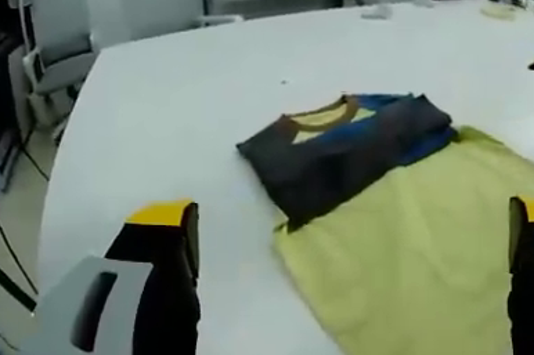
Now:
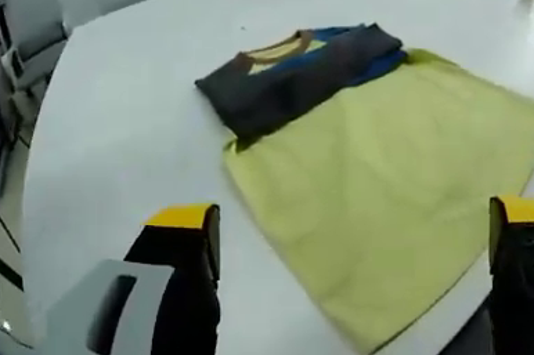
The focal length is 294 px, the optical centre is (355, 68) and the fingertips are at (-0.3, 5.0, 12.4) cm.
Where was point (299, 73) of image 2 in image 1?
[349, 149]
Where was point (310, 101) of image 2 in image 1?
[361, 181]
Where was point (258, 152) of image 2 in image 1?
[309, 234]
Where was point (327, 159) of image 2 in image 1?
[378, 244]
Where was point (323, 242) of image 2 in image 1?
[377, 328]
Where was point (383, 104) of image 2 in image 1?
[434, 185]
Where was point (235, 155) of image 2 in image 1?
[286, 237]
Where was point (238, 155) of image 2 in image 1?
[289, 237]
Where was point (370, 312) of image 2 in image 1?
out of view
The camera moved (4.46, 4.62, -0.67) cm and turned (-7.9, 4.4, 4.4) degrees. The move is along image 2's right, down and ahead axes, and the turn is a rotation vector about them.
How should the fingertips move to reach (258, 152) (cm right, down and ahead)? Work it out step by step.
Match in image 1: (309, 234)
Lens distortion: too large to triangulate
Estimated depth ≈ 28.5 cm
Right of the camera ≈ -10.1 cm
Down from the camera ≈ 8.7 cm
From the fingertips = (right, down, depth) - fingertips = (-10.1, 8.7, 28.5) - (-0.3, 5.0, 12.4) = (-9.8, 3.7, 16.1) cm
Is that point where the fingertips would close? no
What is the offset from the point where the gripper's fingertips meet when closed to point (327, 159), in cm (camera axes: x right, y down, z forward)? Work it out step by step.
Match in image 1: (378, 244)
Lens distortion: too large to triangulate
Estimated depth ≈ 28.2 cm
Right of the camera ≈ -2.8 cm
Down from the camera ≈ 9.0 cm
From the fingertips = (right, down, depth) - fingertips = (-2.8, 9.0, 28.2) - (-0.3, 5.0, 12.4) = (-2.5, 4.0, 15.8) cm
Is that point where the fingertips would close? no
